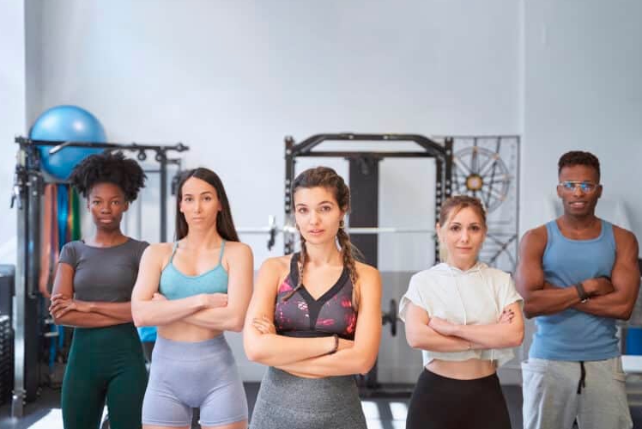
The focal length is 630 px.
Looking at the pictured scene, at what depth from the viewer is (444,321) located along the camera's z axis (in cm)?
224

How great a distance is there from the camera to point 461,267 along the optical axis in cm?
238

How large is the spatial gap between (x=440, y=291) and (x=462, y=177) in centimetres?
361

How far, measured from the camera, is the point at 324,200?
2.04m

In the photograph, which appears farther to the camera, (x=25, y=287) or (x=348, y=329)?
(x=25, y=287)

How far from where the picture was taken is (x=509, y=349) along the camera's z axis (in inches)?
88.8

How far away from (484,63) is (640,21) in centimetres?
141

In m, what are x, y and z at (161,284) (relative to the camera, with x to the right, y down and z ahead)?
(-0.62, 0.27, 2.47)

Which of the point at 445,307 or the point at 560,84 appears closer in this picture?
the point at 445,307

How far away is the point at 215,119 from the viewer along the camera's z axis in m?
5.89

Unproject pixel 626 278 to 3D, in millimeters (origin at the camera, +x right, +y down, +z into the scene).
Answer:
(1262, 266, 2612)

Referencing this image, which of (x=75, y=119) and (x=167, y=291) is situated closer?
(x=167, y=291)

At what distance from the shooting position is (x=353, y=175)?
515 cm

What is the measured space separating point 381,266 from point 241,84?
6.98ft

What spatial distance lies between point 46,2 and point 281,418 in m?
5.29

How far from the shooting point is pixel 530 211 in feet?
18.7

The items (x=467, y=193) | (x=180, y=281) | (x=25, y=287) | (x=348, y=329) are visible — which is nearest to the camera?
(x=348, y=329)

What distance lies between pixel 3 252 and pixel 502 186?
4.47m

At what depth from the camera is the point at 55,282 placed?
2876mm

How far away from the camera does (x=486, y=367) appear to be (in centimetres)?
225

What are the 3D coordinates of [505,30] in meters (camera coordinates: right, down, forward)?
(1.70, -1.69, 5.82)

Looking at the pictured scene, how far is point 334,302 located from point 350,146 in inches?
158

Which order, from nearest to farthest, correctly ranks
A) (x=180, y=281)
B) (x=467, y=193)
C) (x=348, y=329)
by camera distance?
(x=348, y=329), (x=180, y=281), (x=467, y=193)
